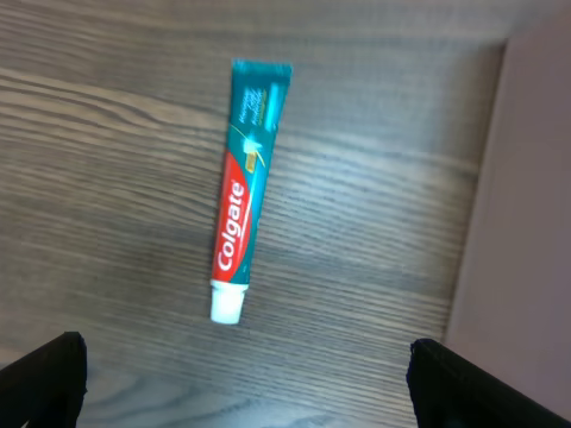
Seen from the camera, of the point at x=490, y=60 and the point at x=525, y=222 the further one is the point at x=490, y=60.
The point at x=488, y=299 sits 20.7 centimetres from the camera.
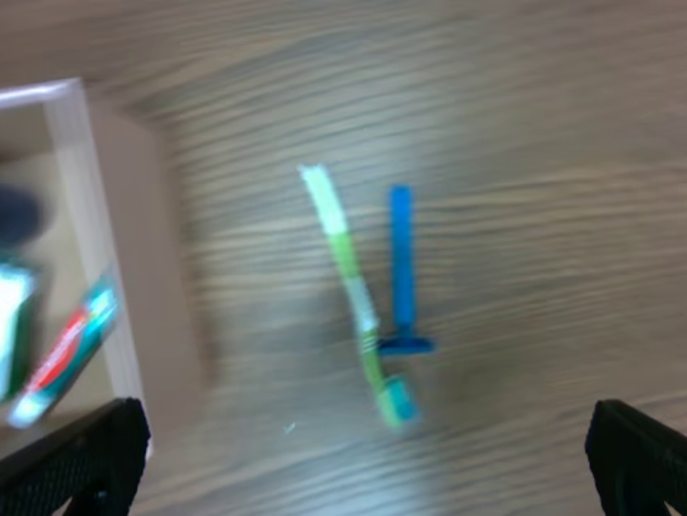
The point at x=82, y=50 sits 32.1 centimetres from the camera.
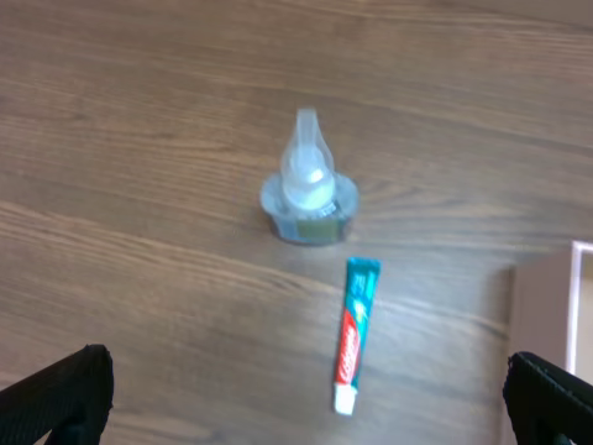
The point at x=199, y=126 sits 46.5 centimetres from the camera.
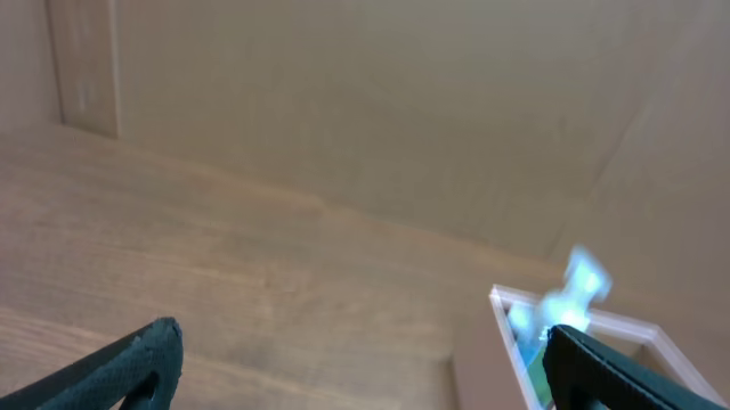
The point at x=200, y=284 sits 41.1 centimetres from the camera.
